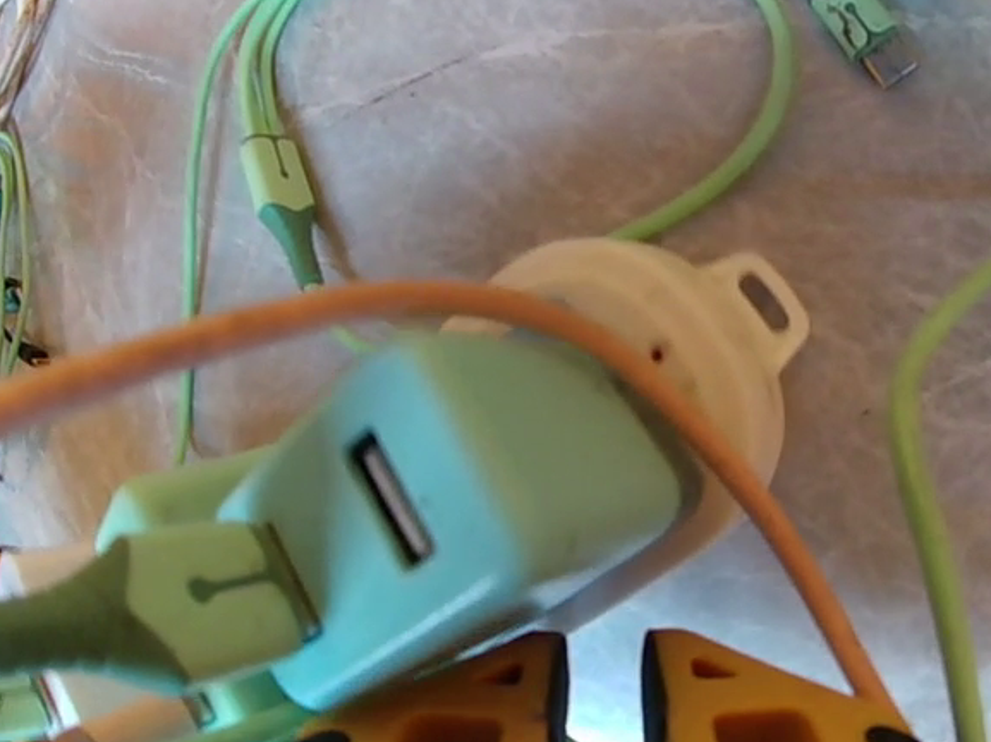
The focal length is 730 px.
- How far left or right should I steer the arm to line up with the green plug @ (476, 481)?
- left by 0.014 m
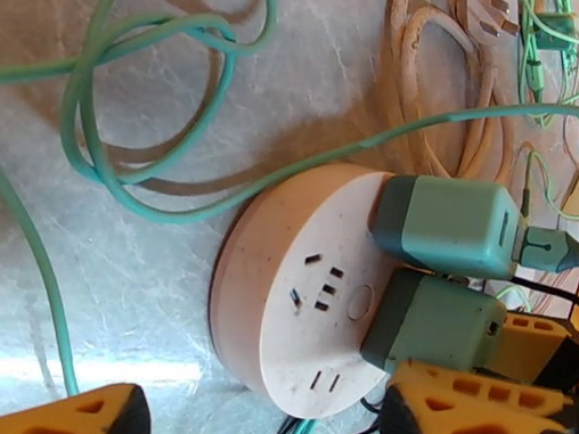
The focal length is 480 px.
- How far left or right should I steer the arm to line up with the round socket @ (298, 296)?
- right by 0.010 m
